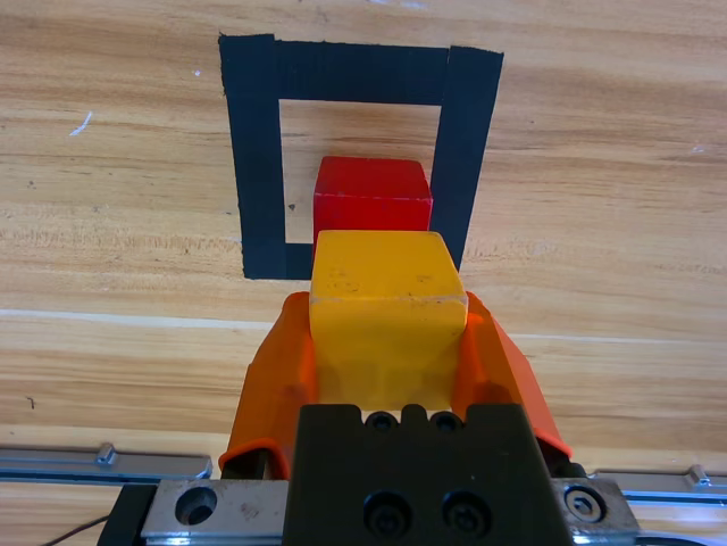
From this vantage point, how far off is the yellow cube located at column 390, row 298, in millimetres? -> Roughly 113 millimetres
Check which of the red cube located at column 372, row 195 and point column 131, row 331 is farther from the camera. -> Point column 131, row 331
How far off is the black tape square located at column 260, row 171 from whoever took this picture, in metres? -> Roughly 0.185 metres
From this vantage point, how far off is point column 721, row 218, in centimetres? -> Roughly 19.5 centimetres
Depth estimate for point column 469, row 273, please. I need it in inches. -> Roughly 8.3 inches
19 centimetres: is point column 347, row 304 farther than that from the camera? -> Nope
